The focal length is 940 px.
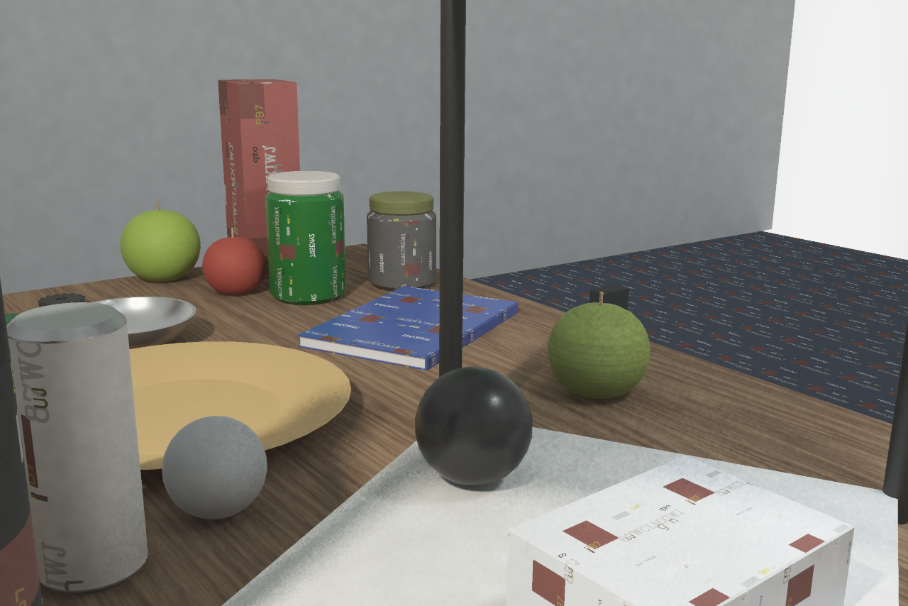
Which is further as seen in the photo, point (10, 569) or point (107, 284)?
point (107, 284)

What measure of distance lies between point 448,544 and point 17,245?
3161 mm

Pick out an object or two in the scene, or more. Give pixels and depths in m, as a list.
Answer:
- can [79,445]: 0.430 m

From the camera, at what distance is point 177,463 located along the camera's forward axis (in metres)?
0.501

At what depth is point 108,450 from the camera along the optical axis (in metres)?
0.439

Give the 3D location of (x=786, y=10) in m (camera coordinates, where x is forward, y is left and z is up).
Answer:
(5.193, -1.835, 1.616)

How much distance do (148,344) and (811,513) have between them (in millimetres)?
545

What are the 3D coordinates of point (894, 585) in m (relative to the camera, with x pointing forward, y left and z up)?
(0.439, -0.206, -0.132)

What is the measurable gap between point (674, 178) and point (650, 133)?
0.314 m

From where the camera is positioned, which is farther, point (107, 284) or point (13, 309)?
point (107, 284)

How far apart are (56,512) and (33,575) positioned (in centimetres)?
10.3

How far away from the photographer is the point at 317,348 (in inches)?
31.79

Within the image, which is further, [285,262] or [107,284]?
[107,284]

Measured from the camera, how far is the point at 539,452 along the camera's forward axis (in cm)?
57.7

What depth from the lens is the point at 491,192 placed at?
4337 millimetres

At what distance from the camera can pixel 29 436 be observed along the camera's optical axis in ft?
1.411

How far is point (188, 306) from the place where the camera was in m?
0.836

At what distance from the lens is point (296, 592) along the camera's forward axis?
1.413 ft
